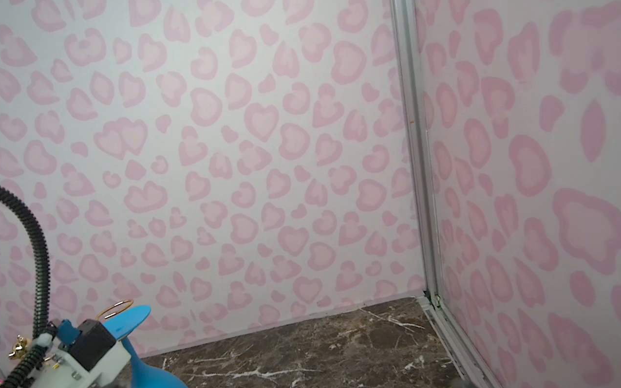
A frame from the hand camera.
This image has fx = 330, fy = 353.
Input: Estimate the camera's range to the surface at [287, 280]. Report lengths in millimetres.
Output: The depth is 799 millimetres.
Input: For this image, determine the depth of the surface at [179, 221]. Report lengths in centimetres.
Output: It's about 74.1 centimetres away.
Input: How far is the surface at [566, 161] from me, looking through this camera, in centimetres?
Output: 36.1 centimetres, roughly.
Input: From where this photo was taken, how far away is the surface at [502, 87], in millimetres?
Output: About 435 millimetres from the camera.
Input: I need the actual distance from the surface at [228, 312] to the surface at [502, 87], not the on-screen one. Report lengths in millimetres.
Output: 715 millimetres
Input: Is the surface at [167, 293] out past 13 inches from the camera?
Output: Yes
